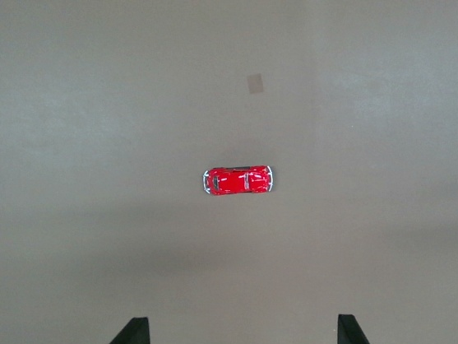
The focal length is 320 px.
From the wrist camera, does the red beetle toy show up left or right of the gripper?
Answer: left
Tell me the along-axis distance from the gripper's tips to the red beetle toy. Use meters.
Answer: 0.368 m
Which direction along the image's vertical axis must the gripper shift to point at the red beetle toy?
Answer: up
